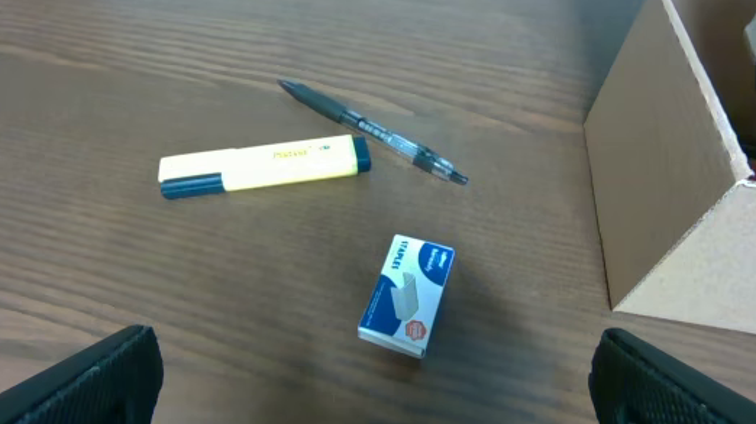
width of the highlighter?
A. 2.3cm
B. 3.9cm
C. 6.5cm
A. 2.3cm
I want to know how far the dark blue cap @ (x=197, y=185) is from the camera.
A. 25.6cm
B. 15.1cm
A. 25.6cm
the depth at the pen?
A. 51.7cm
B. 27.9cm
B. 27.9cm
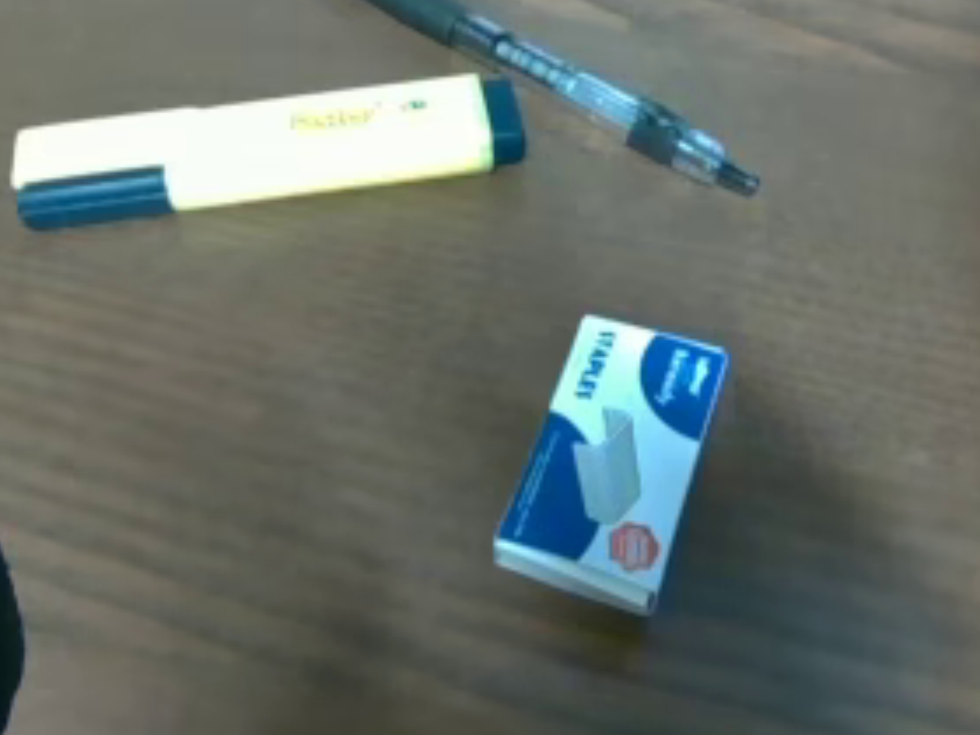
I want to know how far the highlighter is from the camera.
A. 40.5cm
B. 26.6cm
B. 26.6cm
the depth at the dark pen?
A. 27.9cm
B. 17.1cm
A. 27.9cm
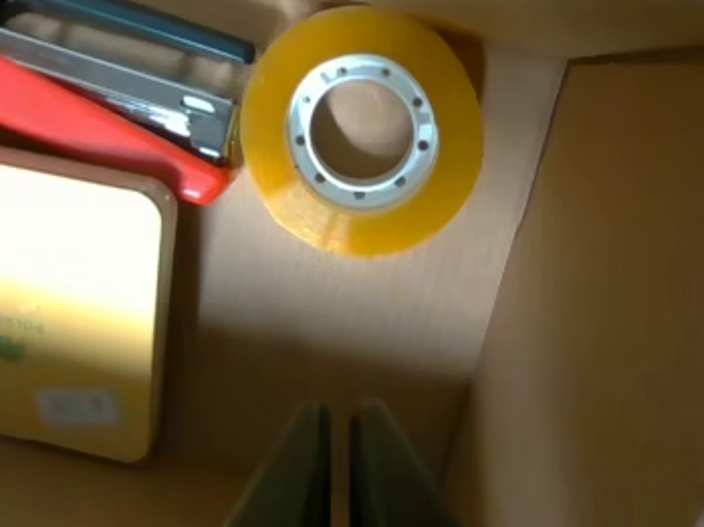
I want to know how far the yellow tape roll is from the camera.
A. 26.7cm
B. 15.3cm
B. 15.3cm
